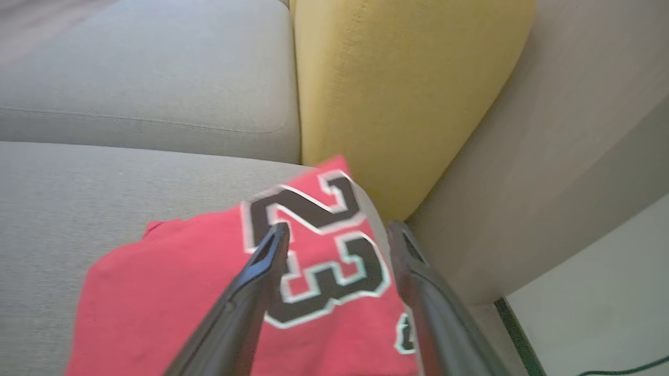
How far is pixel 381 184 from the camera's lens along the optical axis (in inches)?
20.29

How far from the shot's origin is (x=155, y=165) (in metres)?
0.340

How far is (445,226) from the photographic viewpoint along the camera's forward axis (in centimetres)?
54.8

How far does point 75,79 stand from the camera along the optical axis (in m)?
0.454

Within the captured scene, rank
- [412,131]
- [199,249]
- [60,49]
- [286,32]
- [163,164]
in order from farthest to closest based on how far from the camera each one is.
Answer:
[286,32] > [60,49] > [412,131] > [163,164] > [199,249]

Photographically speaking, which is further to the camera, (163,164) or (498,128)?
(498,128)

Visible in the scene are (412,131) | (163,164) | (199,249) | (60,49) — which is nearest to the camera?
(199,249)

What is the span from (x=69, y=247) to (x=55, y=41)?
609 mm

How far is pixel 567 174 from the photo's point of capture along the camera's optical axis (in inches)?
13.52

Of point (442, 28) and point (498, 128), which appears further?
point (498, 128)

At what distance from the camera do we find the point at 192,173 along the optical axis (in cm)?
34.4

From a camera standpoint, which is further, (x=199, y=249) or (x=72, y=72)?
(x=72, y=72)

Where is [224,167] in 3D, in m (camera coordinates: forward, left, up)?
(0.375, 0.159, 0.029)

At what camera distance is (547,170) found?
0.370 metres

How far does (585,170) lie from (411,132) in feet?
0.790

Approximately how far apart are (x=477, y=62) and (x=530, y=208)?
0.231 meters

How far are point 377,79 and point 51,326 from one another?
0.433 m

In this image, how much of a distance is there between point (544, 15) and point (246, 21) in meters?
0.893

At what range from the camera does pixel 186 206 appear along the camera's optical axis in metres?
0.292

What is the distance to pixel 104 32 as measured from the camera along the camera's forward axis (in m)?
0.610

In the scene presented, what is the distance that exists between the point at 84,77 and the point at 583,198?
2.781 feet

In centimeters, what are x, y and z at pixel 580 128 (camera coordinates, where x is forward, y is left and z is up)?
(33.3, -32.5, 7.8)

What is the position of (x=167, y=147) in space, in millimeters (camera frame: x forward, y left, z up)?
(442, 284, 68)
